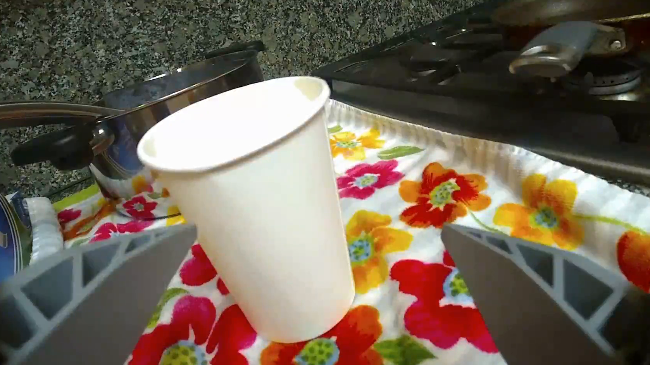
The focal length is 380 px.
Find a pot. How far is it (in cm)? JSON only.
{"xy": [102, 135], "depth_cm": 28.2}
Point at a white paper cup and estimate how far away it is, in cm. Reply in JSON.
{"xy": [243, 159], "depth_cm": 12.2}
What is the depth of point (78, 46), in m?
0.483
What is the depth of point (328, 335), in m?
0.170
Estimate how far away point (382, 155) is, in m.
0.319
